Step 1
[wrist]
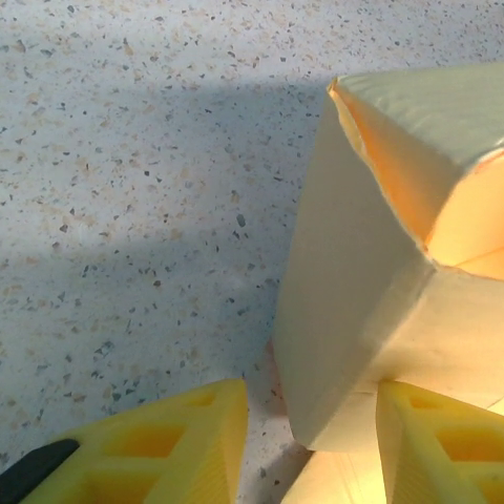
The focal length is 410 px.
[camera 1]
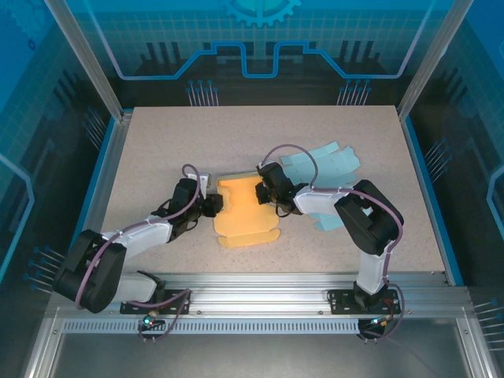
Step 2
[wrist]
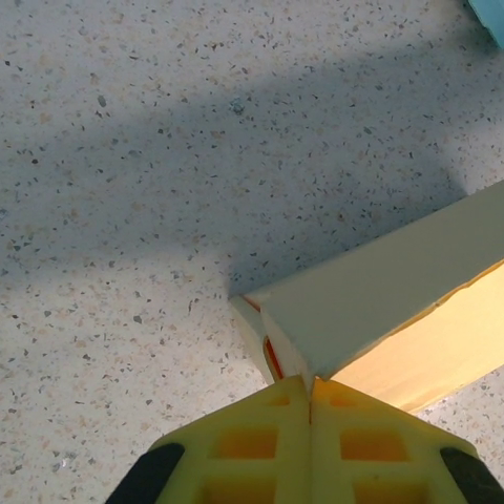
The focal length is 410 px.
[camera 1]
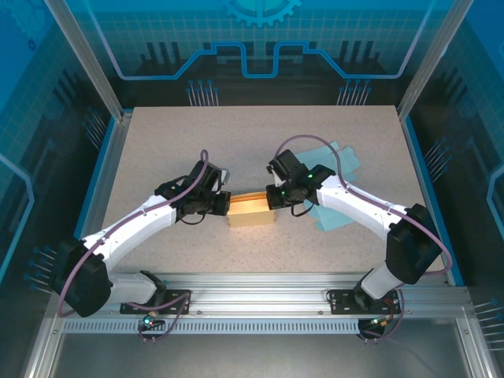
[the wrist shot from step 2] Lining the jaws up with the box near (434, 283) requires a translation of 30 mm right and 20 mm up.
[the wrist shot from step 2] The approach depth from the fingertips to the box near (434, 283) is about 19 mm.
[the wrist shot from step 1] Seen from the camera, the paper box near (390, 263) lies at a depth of 71 mm.
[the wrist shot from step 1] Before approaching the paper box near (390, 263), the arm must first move 14 mm right and 39 mm up.
